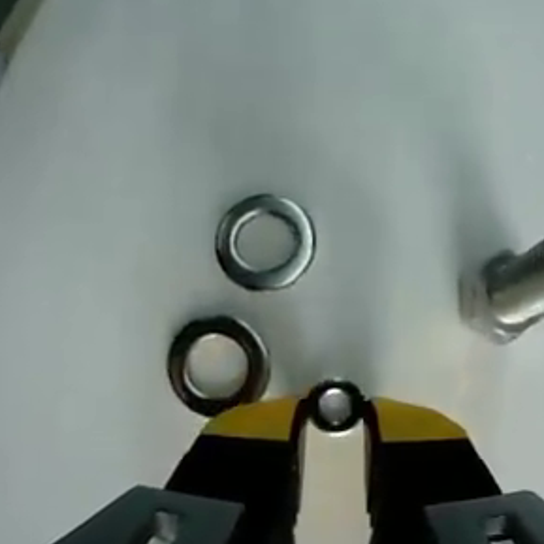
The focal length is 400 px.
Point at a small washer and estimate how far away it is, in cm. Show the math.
Pixel: (255, 279)
Edge pixels: (217, 241), (313, 241)
Span in pixels = 313 - 217 = 96 px
Actual span ~ 3.5 cm
Depth = focal length * actual span / span in pixels = 400 * 3.5 / 96 = 14.6 cm
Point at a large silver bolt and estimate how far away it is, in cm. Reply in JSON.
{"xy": [511, 294], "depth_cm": 11.0}
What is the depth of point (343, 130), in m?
0.16
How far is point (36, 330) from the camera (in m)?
0.13
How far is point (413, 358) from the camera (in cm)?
12.9
